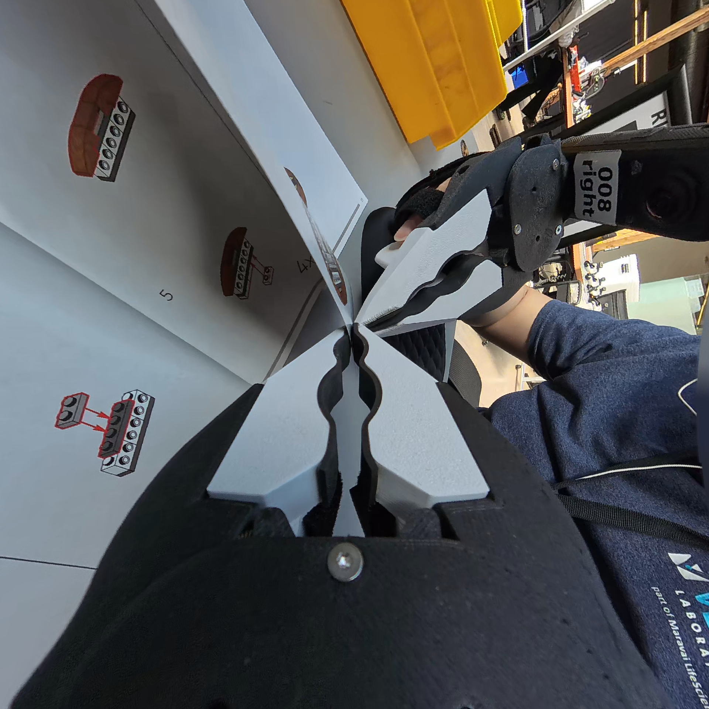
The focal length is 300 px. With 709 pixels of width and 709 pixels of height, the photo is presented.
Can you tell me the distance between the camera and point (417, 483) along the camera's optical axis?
0.066 m

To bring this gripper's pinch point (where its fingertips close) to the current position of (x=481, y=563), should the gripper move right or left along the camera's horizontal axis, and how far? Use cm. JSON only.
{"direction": "right", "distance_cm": 2.2}

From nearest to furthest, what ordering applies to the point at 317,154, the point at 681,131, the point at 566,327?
the point at 681,131 < the point at 317,154 < the point at 566,327

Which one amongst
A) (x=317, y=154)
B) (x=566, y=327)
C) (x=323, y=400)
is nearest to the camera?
(x=323, y=400)

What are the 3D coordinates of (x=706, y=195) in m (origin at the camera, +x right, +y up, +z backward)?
(0.147, 0.066, -0.124)

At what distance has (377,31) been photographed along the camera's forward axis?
0.265 m

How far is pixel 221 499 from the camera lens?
64 millimetres

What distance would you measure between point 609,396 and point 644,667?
35.3 cm

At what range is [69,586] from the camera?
109mm

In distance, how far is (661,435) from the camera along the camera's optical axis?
270 millimetres

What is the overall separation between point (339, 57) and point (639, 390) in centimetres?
42.1

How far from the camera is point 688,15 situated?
416.6cm

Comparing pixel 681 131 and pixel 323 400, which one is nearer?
pixel 323 400

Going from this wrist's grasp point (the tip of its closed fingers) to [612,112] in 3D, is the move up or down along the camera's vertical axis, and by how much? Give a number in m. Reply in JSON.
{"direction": "up", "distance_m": 0.477}

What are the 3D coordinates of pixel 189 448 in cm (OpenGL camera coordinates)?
(-4.1, -2.4, -7.5)

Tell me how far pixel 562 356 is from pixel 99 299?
45.8 cm

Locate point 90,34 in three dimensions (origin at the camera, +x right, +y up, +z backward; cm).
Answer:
(-11.1, 13.5, -12.5)

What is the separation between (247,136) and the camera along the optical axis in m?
0.083

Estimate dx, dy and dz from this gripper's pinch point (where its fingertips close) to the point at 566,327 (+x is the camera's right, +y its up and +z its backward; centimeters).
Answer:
(27.8, 2.1, -23.6)

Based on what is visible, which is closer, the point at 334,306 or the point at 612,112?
the point at 334,306

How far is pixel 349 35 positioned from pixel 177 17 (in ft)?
0.923

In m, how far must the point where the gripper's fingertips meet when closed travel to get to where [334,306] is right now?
0.078

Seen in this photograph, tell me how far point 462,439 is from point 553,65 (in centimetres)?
486.3

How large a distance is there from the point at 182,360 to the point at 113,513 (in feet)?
0.218

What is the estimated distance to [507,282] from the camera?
0.644ft

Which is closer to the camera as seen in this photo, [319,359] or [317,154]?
[319,359]

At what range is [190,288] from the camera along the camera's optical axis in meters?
0.148
